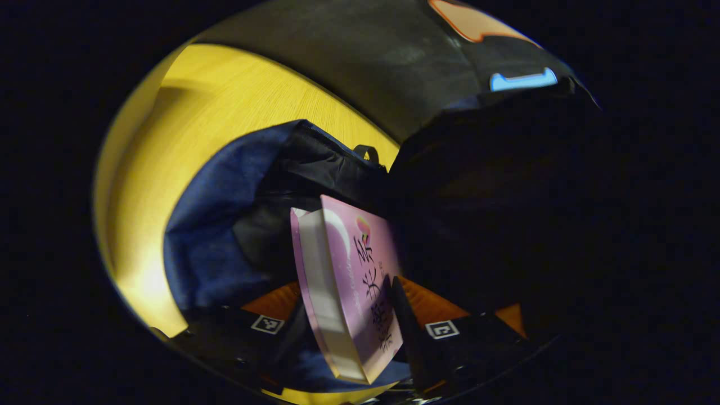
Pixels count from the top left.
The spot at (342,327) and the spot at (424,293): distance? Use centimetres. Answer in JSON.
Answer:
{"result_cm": 6}
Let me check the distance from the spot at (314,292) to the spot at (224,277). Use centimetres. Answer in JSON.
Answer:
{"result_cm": 7}
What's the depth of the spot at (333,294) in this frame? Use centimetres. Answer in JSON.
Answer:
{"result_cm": 8}
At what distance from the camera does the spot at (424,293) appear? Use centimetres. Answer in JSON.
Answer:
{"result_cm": 10}
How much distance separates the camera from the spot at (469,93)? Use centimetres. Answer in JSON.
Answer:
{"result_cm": 21}
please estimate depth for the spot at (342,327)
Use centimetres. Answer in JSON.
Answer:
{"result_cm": 7}
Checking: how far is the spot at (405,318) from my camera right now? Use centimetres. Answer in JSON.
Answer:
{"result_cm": 7}
